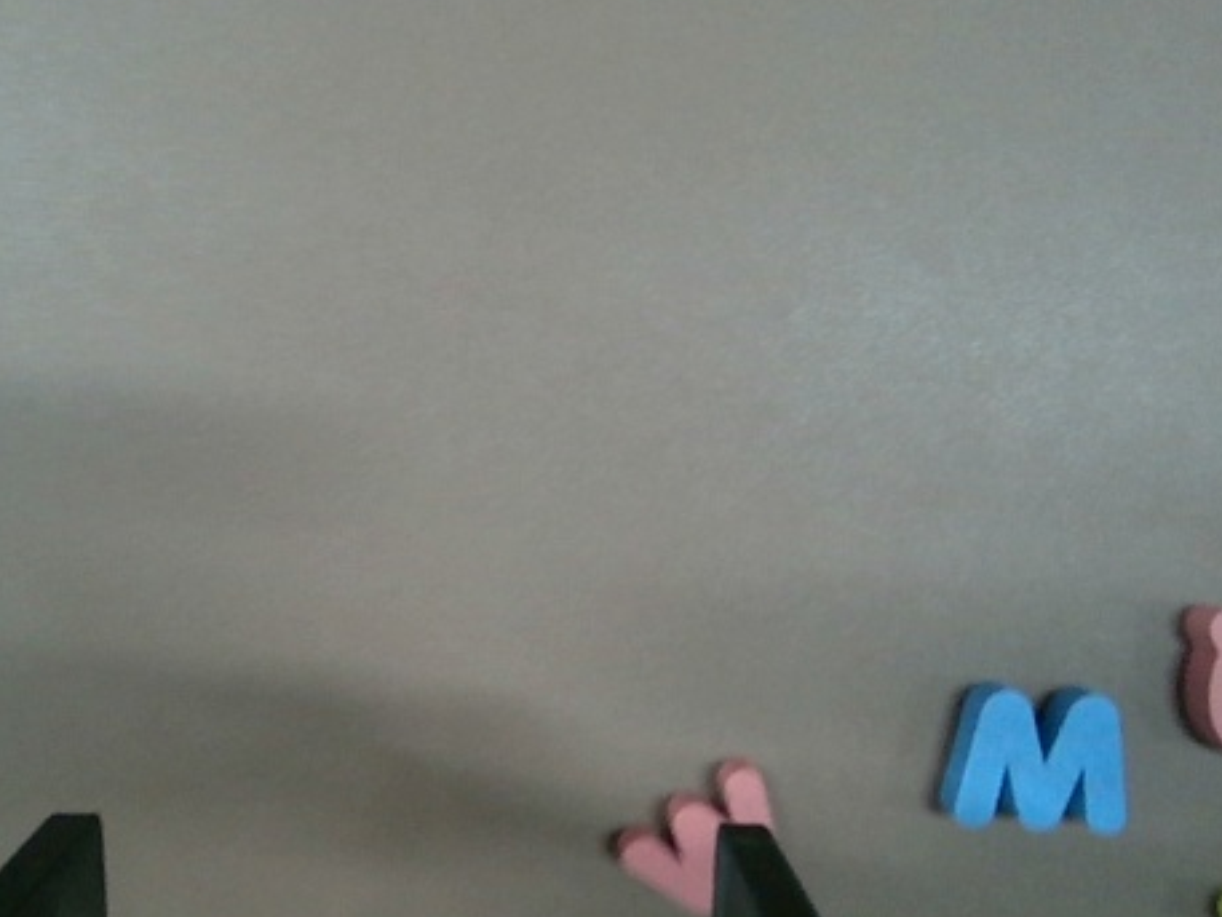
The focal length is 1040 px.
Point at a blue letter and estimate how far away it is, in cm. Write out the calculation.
Pixel: (1046, 765)
Edge pixels: (949, 754), (1120, 762)
Apparent size = sqrt((1120 - 949)^2 + (762 - 754)^2) = 171 px
True size: about 3.7 cm
Distance = focal length * true size / apparent size = 1040 * 3.7 / 171 = 22.5 cm
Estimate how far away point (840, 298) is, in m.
0.228
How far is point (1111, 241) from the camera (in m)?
0.226
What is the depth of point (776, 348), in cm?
22.9
